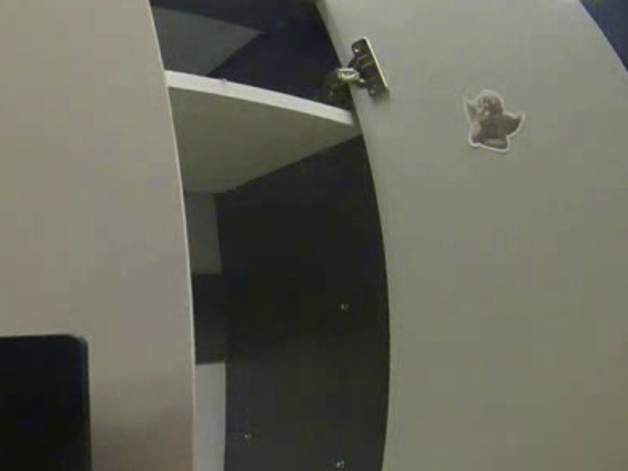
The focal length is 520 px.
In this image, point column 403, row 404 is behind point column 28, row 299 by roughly 22.2 centimetres.
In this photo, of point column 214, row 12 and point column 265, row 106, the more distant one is point column 214, row 12.
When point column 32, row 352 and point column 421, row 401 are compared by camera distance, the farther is point column 421, row 401.
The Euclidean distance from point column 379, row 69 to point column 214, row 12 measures 16.7 centimetres.
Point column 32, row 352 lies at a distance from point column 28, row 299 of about 7.7 centimetres.
